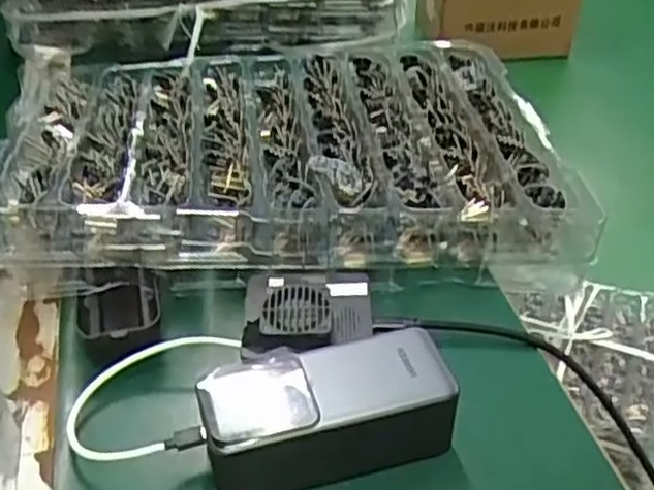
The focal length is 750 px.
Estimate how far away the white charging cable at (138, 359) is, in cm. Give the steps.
Endpoints: (71, 449), (240, 341)
Physical size ≈ 11.5 cm
Apparent size = √((240 − 71)² + (449 − 341)²) = 201 px
Distance = focal length × physical size / apparent size = 750 × 11.5 / 201 = 42.9 cm
